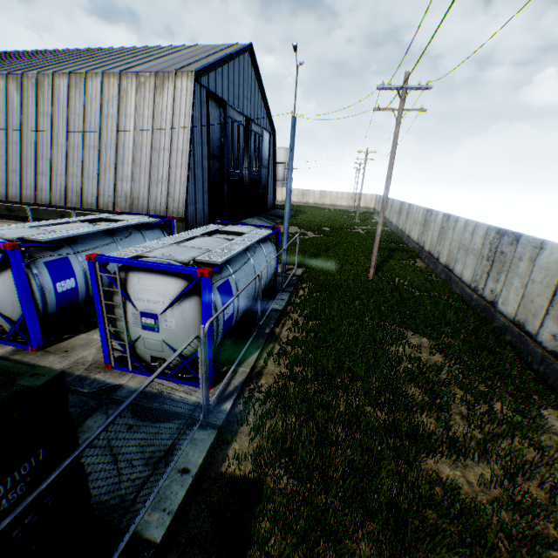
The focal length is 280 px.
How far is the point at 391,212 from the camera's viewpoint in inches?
1454

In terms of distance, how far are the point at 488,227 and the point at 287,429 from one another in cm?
1230

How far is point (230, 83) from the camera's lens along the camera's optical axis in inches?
976

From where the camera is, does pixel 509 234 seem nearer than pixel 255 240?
No

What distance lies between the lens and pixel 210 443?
540cm

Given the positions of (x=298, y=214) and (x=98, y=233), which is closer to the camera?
(x=98, y=233)

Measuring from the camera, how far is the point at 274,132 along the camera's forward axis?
39.8 m

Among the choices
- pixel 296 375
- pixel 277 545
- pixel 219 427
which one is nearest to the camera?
pixel 277 545

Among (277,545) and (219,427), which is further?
(219,427)

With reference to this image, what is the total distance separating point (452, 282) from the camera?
15.0 metres

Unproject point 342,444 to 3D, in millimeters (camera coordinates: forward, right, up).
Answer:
(5457, 1236, -3232)

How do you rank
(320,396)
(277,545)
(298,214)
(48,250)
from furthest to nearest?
(298,214), (48,250), (320,396), (277,545)

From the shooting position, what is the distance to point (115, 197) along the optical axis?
2072 cm

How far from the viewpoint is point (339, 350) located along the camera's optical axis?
864cm

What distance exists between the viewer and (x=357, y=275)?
15484 mm

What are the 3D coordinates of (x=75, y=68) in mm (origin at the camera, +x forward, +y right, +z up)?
(22141, -16156, 16709)

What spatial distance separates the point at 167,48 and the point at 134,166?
17150mm

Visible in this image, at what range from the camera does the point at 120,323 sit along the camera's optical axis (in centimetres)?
685

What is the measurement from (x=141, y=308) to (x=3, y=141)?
27.4 metres

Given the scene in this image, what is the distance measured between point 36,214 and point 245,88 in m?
22.2

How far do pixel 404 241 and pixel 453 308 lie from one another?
17.2 meters

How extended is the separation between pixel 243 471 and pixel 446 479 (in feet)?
12.4

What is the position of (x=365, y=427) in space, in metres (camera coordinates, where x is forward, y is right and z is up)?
(5.77, 1.80, -3.08)
